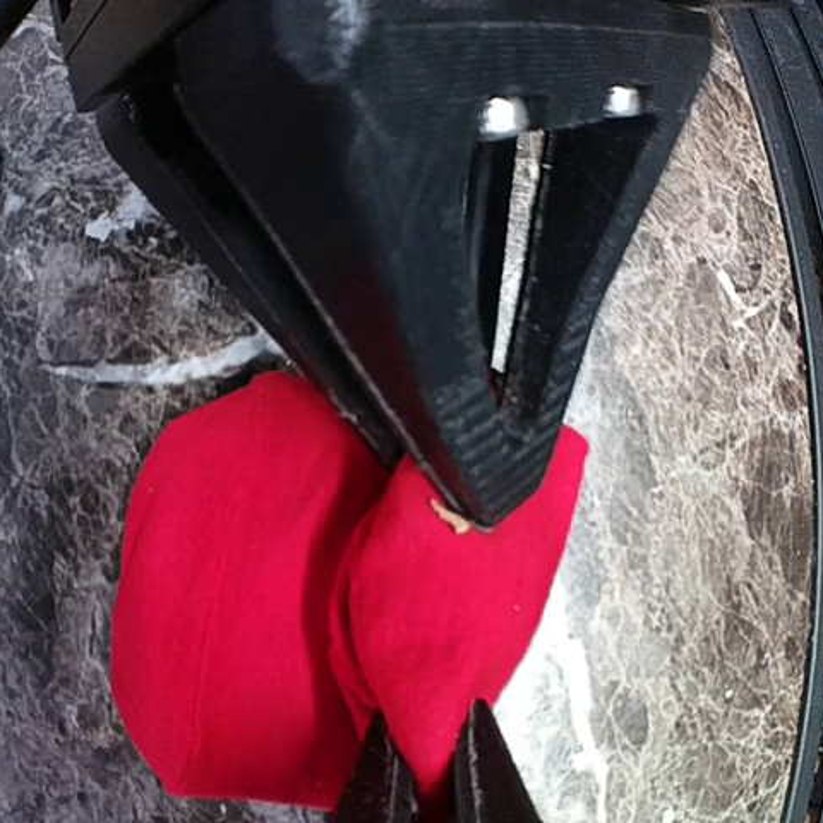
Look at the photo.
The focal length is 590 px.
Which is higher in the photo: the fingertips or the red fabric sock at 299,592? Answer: the red fabric sock at 299,592
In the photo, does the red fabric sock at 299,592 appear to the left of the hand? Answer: yes
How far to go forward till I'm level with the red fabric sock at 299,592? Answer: about 15 mm
